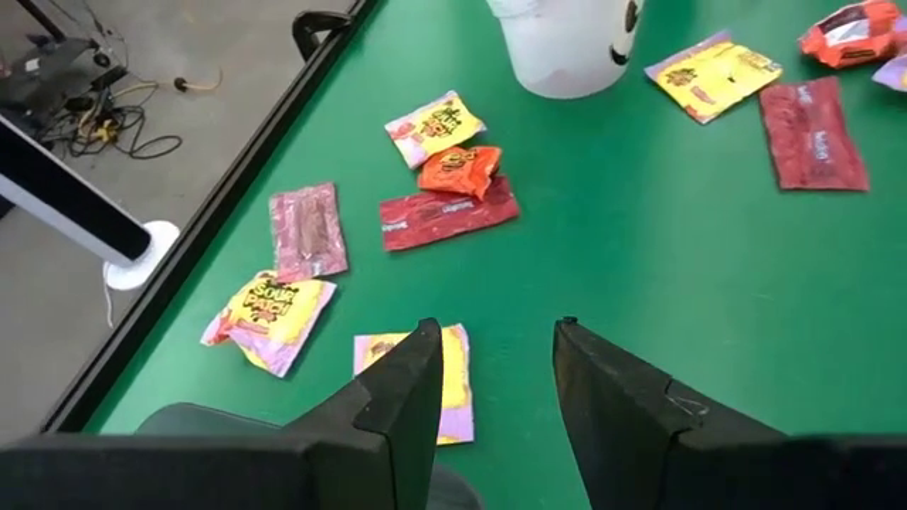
(1) how much do we translate the arm in the plane normal to the approach direction to target the red candy wrapper at column 814, row 149
Solution: Right by 25.3cm and up by 1.7cm.
(2) Tell me how far into the scene the Sour Patch packet at column 265, row 319 sits, measured from the camera.
Solution: 35.0cm.
(3) To grab the Sour Patch packet at column 265, row 319, do I steer left or right?
Solution: Left.
(4) Would the gripper still be short of the red candy wrapper at column 814, row 149 after advancing 30cm in the direction it points?
Solution: No.
